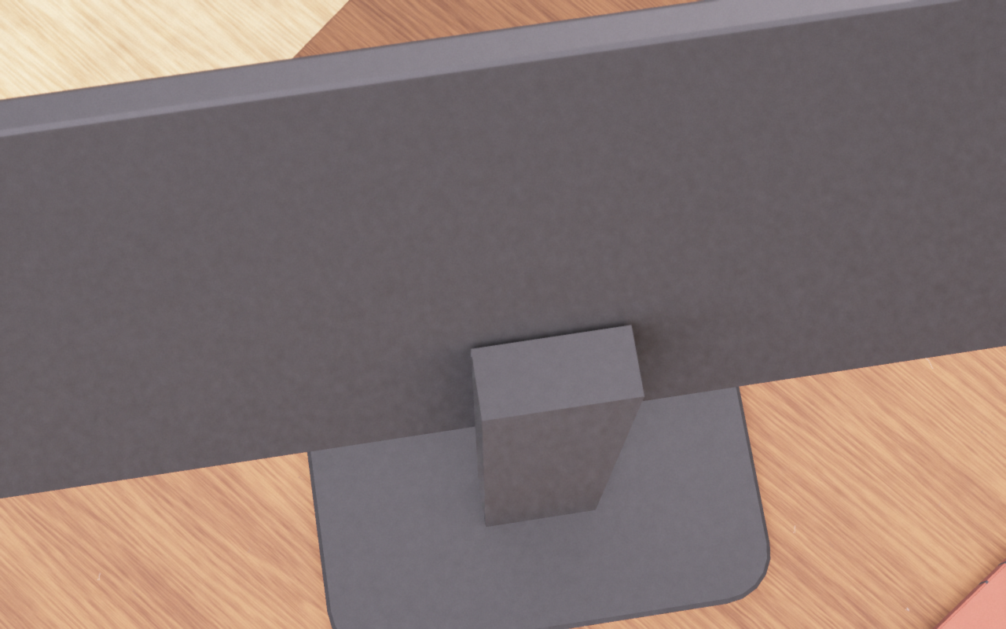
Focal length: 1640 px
Point 232,363 closer than point 567,576? Yes
Where along the depth axis is point 630,493, counting from the camera? (in centimeters) Number only. 81.1
Find the distance between point 650,1 and the camera. (in centimeters) Number only. 89.0
Point 686,513 — depth? (in centimeters) Number only. 80.9
Along the viewing direction, how far away is point 222,627? (in centimeters) Number only. 80.3
i need the depth for point 734,424
(in centimeters) Number only. 82.0
